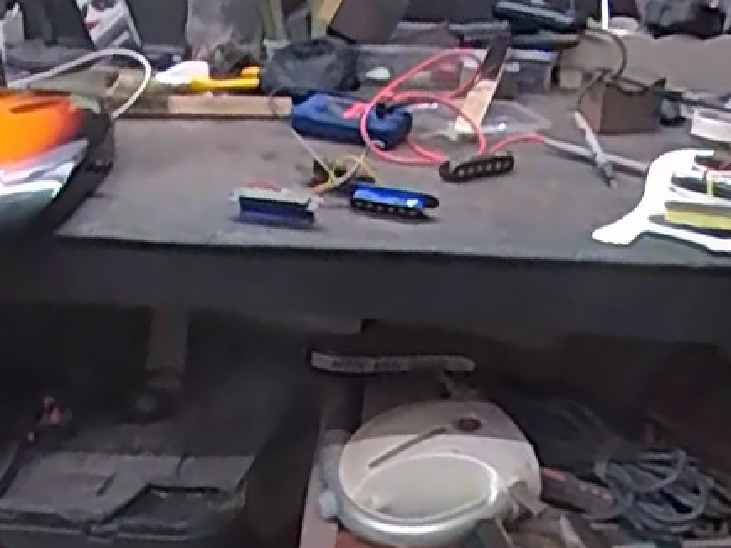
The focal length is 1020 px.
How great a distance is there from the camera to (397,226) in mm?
807

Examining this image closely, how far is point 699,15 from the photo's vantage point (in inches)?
46.64

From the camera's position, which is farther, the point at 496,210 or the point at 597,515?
the point at 597,515

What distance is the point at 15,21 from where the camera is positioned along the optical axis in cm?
124.2

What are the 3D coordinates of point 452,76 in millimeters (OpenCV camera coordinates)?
(97, -219, 1134)

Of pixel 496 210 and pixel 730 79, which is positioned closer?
pixel 496 210

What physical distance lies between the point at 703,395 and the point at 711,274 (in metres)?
0.439

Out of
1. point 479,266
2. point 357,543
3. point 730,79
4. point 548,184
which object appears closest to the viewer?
point 479,266

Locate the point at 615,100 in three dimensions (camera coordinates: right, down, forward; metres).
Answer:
(0.264, -0.183, 1.085)

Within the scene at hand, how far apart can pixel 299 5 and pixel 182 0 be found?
14.7 cm

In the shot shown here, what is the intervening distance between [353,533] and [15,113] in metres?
0.522

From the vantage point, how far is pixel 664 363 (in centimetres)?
120.1

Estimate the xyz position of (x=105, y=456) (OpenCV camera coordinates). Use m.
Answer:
(-0.297, 0.208, 1.147)

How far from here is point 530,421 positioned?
1116mm

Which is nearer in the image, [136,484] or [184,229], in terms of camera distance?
[184,229]

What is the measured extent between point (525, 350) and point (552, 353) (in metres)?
0.035

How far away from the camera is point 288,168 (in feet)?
3.028

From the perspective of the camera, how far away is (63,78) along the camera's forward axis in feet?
3.983

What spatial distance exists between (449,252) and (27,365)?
0.651 meters

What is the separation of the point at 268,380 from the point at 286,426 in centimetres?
7.1

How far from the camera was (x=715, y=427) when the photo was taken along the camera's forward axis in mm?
1120

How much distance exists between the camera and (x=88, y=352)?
4.009 feet

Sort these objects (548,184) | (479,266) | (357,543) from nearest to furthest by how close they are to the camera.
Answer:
1. (479,266)
2. (548,184)
3. (357,543)
